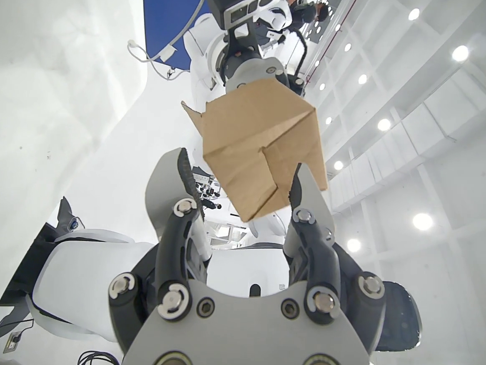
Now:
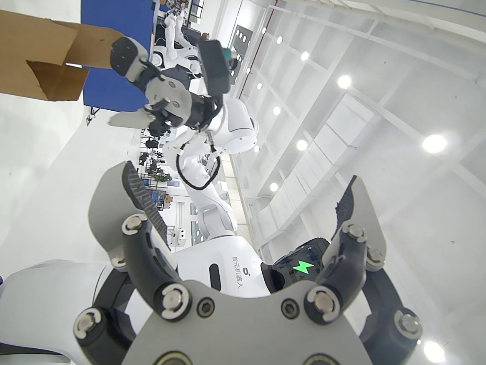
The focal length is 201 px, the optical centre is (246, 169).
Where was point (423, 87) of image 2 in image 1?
out of view
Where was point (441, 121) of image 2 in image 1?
out of view
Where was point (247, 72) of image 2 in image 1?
[336, 29]
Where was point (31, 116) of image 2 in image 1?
[77, 88]
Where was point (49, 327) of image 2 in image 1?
[88, 304]
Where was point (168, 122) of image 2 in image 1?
moved
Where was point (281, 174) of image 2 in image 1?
[351, 154]
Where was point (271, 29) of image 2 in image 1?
out of view
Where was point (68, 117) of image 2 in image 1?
[125, 86]
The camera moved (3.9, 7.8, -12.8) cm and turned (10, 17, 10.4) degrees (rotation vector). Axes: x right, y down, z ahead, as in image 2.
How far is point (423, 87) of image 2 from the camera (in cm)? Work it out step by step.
Match in image 1: out of view, so can't triangulate
Depth ≈ 345.2 cm
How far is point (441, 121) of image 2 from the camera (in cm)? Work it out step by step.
Match in image 1: out of view, so can't triangulate
Depth ≈ 320.1 cm
